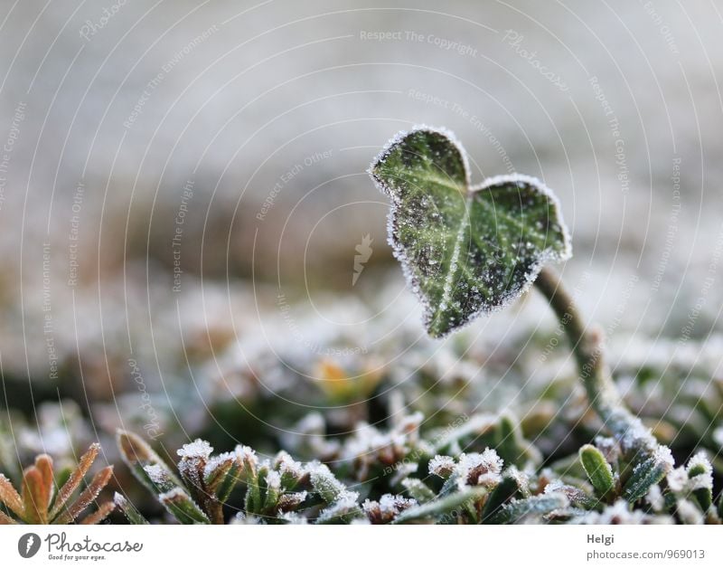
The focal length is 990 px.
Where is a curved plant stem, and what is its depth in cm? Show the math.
Pixel: (595, 369)
Edge pixels: (542, 270), (643, 454)
Size in the image = √((643 − 542)² + (454 − 270)²) = 210 px
Actual size ≈ 3.3 cm
Depth = focal length × actual size / size in the image = 990 × 3.3 / 210 = 15.6 cm
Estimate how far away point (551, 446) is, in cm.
17.2
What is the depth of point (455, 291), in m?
0.144
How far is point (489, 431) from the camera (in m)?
0.165
